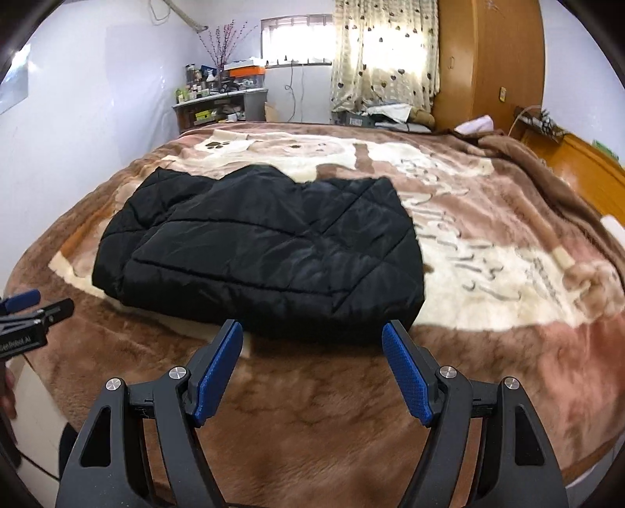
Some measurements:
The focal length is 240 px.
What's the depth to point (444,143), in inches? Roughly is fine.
~41 inches.
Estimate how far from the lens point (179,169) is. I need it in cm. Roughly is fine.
~72 centimeters.
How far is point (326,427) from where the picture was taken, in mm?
~216 millimeters.
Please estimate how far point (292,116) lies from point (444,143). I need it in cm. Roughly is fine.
~141 centimeters.
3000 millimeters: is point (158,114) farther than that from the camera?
No.
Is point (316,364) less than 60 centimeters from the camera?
Yes.
